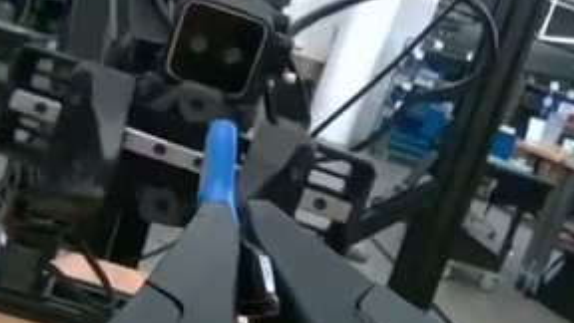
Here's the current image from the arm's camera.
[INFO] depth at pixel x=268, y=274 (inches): 3
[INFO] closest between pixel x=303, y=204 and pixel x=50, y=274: pixel x=303, y=204
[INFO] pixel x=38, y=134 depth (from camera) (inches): 12
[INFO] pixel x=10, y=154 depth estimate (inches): 12
